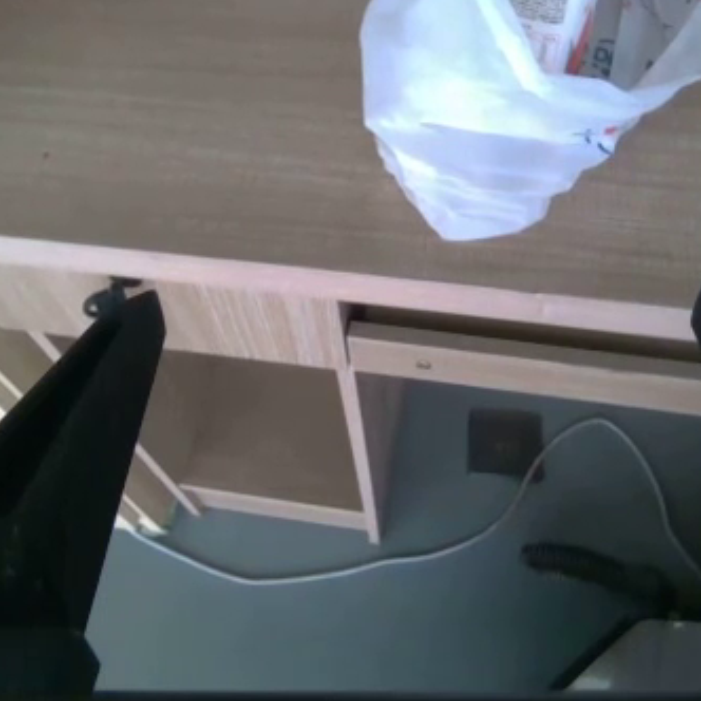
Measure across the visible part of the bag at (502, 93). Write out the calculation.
Physical span ≈ 16.2 cm
Edges: (364, 93), (674, 93)
Apparent span = 674 − 364 = 310 px
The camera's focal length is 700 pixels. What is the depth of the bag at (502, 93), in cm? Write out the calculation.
Distance = focal length × physical span / apparent span = 700 × 16.2 / 310 = 36.6 cm
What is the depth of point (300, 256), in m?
0.405
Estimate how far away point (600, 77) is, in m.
0.470
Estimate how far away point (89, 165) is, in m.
0.456
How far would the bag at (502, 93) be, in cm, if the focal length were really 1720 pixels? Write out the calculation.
Distance = focal length × physical span / apparent span = 1720 × 16.2 / 310 = 89.9 cm
